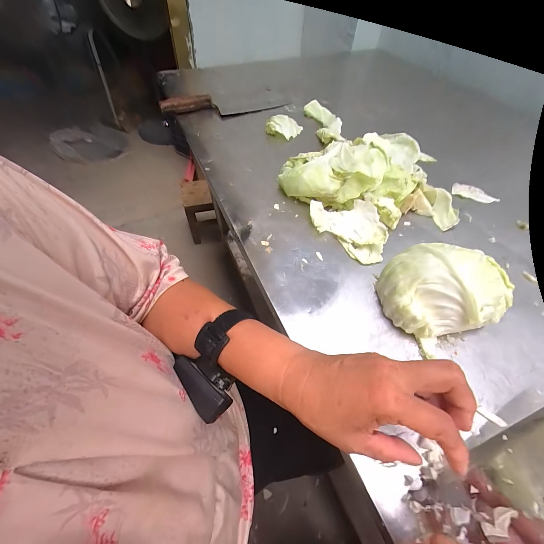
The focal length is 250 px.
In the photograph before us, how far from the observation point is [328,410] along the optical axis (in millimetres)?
185

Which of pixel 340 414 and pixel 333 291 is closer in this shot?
pixel 340 414

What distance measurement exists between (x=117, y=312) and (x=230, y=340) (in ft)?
0.345

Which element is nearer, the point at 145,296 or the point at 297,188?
the point at 145,296

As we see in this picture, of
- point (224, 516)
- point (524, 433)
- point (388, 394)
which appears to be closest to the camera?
point (388, 394)

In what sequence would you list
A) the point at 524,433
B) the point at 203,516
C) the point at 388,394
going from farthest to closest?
the point at 203,516, the point at 524,433, the point at 388,394

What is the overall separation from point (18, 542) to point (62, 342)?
0.098 metres

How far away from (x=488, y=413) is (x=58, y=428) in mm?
344

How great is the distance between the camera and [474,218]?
41.4 centimetres

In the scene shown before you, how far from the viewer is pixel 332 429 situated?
0.610ft

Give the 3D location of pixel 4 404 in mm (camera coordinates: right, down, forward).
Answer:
(-140, 69, 129)

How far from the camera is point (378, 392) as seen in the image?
6.77 inches

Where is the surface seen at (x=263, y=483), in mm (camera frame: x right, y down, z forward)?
(-14, 354, 413)

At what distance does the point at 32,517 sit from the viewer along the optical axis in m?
0.129

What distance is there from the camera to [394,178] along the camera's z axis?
1.318ft

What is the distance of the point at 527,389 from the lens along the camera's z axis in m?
0.250

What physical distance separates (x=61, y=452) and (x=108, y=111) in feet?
9.253

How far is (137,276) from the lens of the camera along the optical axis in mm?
259

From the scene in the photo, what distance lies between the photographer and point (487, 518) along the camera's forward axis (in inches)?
6.14

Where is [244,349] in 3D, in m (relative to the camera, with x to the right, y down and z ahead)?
(-0.025, 0.072, 0.228)

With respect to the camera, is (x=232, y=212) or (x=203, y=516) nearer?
(x=203, y=516)

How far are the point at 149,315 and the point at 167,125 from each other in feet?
7.540

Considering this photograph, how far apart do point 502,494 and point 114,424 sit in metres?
0.268
